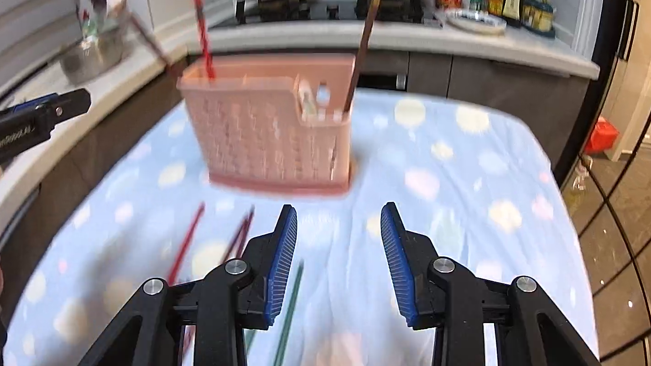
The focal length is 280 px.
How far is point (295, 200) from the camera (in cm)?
33.0
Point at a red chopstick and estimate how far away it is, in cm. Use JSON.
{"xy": [203, 37], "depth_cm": 29.8}
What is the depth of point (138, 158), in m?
0.391
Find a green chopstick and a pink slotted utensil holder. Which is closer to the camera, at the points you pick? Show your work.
Green chopstick: pixel (287, 329), depth ≈ 20.5 cm
Pink slotted utensil holder: pixel (268, 128), depth ≈ 27.7 cm
Compare the depths: 20.5 < 27.7
Answer: green chopstick
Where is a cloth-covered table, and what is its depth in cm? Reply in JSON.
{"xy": [473, 165], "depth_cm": 36.9}
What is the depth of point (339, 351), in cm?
18.9
